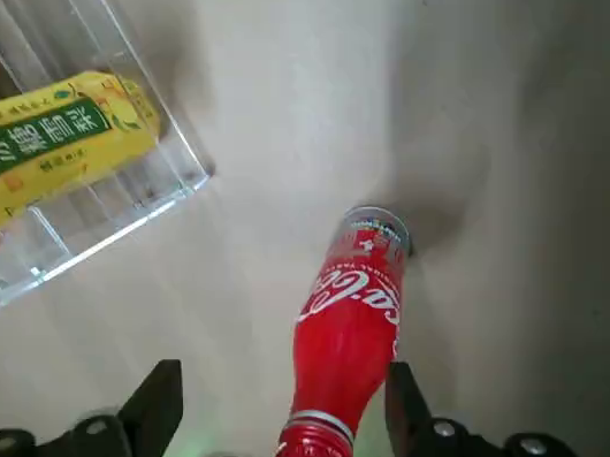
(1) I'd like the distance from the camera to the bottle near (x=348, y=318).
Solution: ~0.207 meters
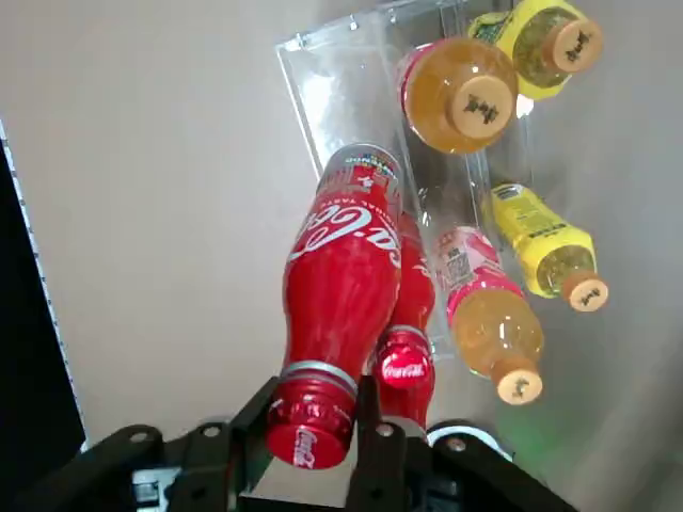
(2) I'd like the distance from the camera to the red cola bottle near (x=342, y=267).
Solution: ~0.159 meters
